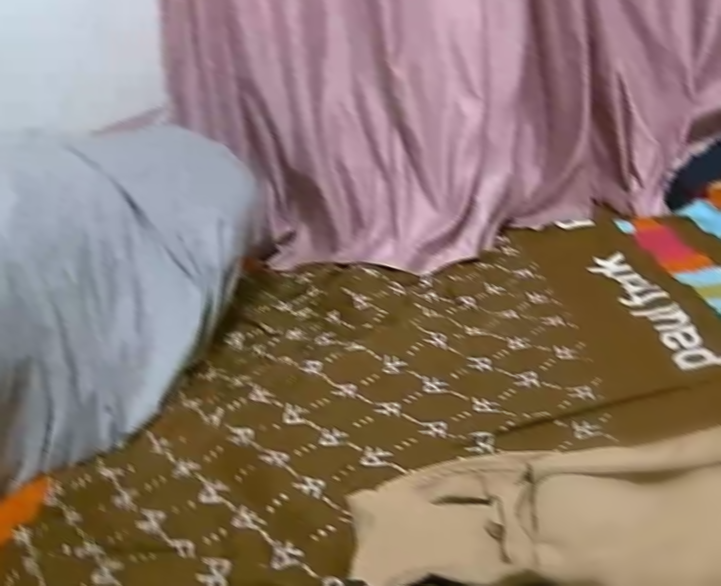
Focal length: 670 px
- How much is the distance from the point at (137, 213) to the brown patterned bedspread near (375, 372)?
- Around 42.9 centimetres, point to point.
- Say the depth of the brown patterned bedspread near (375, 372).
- Roughly 82.6 centimetres from the viewpoint.
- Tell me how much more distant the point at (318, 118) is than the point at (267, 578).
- The point at (318, 118) sits 89.9 centimetres further back.
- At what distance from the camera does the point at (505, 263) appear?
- It's 112.2 centimetres away.
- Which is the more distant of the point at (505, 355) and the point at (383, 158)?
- That's the point at (383, 158).
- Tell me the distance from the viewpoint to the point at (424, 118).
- It's 125.5 centimetres away.
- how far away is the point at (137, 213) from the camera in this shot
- 94.7 centimetres from the camera.
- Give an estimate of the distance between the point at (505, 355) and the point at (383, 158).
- Estimated: 64.7 centimetres.
